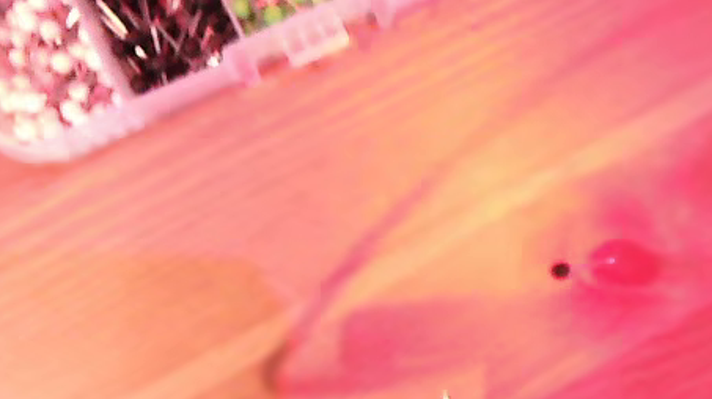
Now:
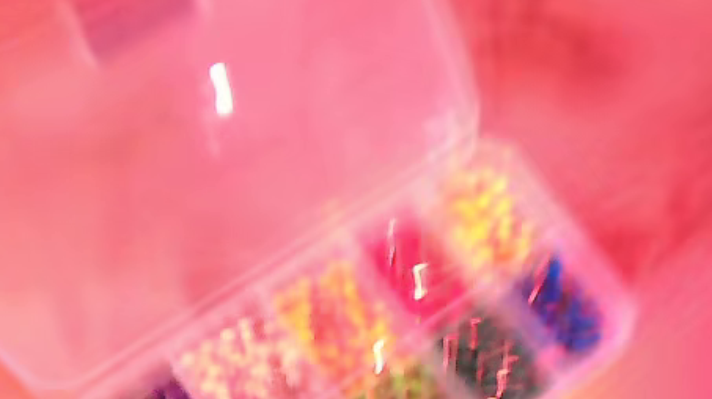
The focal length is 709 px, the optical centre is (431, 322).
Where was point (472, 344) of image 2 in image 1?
out of view
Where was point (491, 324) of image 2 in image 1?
out of view
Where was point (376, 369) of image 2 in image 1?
out of view
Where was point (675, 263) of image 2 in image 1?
out of view
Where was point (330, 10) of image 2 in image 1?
out of view
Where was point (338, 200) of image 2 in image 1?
out of view
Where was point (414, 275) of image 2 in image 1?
out of view
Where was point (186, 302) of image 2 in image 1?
out of view
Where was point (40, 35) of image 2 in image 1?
out of view
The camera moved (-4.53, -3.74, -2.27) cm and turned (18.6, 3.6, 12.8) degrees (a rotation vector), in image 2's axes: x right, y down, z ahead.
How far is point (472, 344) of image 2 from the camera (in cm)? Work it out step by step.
Match in image 1: out of view, so can't triangulate
Depth by eye ≈ 18.7 cm
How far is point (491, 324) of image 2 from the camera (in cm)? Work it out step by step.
Match in image 1: out of view, so can't triangulate
Depth by eye ≈ 18.9 cm
